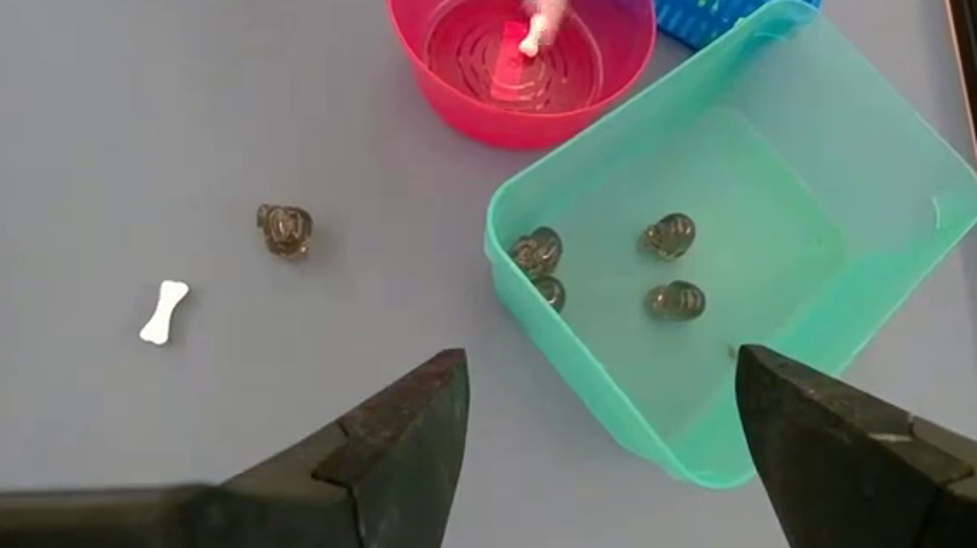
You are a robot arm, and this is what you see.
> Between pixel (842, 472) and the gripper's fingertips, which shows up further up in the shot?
the gripper's fingertips
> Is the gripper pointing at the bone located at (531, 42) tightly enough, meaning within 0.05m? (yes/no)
no
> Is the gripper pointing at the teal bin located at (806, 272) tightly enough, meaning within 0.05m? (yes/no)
no
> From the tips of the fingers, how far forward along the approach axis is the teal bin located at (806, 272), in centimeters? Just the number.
17.1
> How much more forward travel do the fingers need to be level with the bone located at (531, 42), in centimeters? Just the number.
20.9
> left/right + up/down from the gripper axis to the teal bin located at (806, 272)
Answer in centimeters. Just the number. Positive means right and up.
[12.1, -3.7]
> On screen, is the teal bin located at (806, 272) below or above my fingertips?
above
